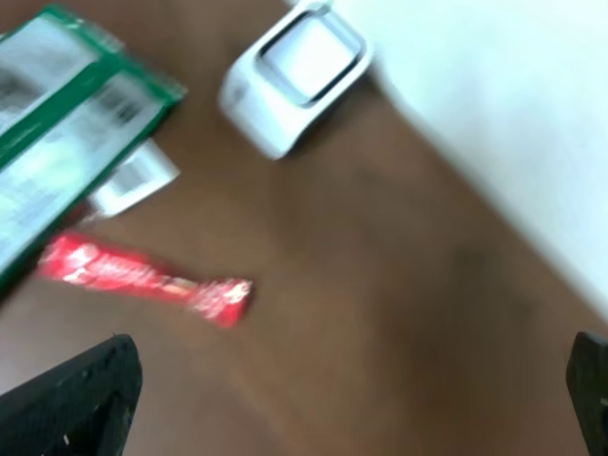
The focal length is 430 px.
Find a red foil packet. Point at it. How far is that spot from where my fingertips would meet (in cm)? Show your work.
Where the fingertips would meet: at (345, 372), depth ~ 9.5 cm
Red foil packet: at (79, 262), depth ~ 33.9 cm
Ahead = object depth - fingertip depth = 33.9 - 9.5 = 24.4 cm
Right of the fingertips ~ -21.1 cm
Down from the fingertips ~ 0.3 cm
Distance = sqrt(ahead**2 + right**2 + down**2) = sqrt(24.4**2 + (-21.1)**2 + 0.3**2) = 32.3 cm
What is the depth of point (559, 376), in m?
0.46
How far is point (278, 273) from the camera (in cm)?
39.9
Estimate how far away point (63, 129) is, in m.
0.35
